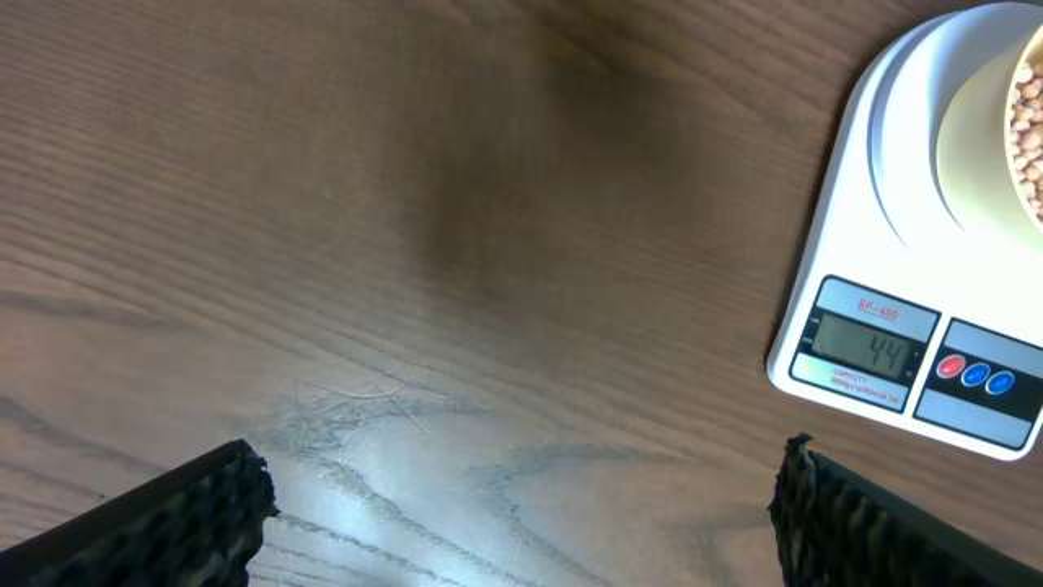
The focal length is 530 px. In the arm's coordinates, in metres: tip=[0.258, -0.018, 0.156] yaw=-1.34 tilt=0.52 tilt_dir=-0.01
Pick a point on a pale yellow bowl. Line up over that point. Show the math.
Pale yellow bowl: at (990, 209)
Spot straight below the gripper: (478, 378)
Gap right in the image: about 0.220 m
Gap up in the image: about 0.079 m
Image right, in the arm's axes = (cos(yaw), sin(yaw)) = (cos(-1.34), sin(-1.34)) = (0.229, -0.973)
Image up, in the arm's axes = (-sin(yaw), cos(yaw)) = (0.973, 0.229)
Move = gap right * image right + gap up * image up = 0.220 * (0.229, -0.973) + 0.079 * (0.973, 0.229) = (0.127, -0.196) m
Goal = tip + move = (0.258, -0.018) + (0.127, -0.196) = (0.385, -0.214) m
Length of the move = sqrt(0.127^2 + (-0.196)^2) = 0.234 m
Lined up already (within 0.02 m)? 0.234 >= 0.02, so no
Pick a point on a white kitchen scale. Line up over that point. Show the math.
White kitchen scale: at (910, 339)
Spot straight below the gripper: (478, 378)
Gap right in the image: about 0.216 m
Gap up in the image: about 0.020 m
Image right, in the arm's axes = (cos(yaw), sin(yaw)) = (cos(-1.34), sin(-1.34)) = (0.229, -0.973)
Image up, in the arm's axes = (-sin(yaw), cos(yaw)) = (0.973, 0.229)
Move = gap right * image right + gap up * image up = 0.216 * (0.229, -0.973) + 0.020 * (0.973, 0.229) = (0.069, -0.206) m
Goal = tip + move = (0.258, -0.018) + (0.069, -0.206) = (0.327, -0.224) m
Length of the move = sqrt(0.069^2 + (-0.206)^2) = 0.217 m
Lined up already (within 0.02 m)? 0.217 >= 0.02, so no
